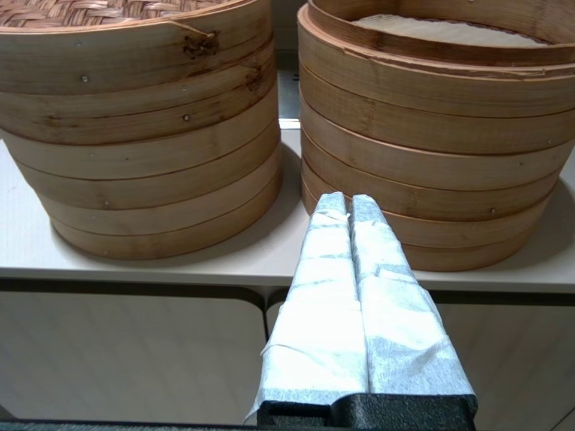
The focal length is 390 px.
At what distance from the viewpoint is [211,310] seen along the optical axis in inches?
15.70

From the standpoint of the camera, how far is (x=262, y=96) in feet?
1.14

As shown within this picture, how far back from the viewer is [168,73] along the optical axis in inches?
10.98

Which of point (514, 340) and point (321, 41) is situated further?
point (514, 340)

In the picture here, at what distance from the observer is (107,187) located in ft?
1.07

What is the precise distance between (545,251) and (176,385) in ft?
1.53

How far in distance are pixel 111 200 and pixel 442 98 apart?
27.0 cm

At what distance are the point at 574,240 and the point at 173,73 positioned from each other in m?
0.40

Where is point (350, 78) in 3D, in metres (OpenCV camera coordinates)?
(0.045, -0.096, 0.275)

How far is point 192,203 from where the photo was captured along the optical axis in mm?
354

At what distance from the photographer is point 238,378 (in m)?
0.49

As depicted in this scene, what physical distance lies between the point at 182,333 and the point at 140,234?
0.436ft

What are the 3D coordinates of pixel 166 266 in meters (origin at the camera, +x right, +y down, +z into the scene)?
(-0.113, 0.049, 0.378)

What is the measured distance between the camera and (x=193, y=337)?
17.16 inches

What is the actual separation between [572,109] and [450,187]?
0.10 m

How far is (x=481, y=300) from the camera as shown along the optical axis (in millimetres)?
368

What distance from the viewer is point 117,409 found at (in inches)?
22.99

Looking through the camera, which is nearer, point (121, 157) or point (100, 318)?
point (121, 157)

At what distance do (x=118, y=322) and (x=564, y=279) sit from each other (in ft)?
1.47

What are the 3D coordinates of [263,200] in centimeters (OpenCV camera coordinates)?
(-2.4, -1.5, 41.1)

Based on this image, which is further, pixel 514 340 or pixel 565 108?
pixel 514 340
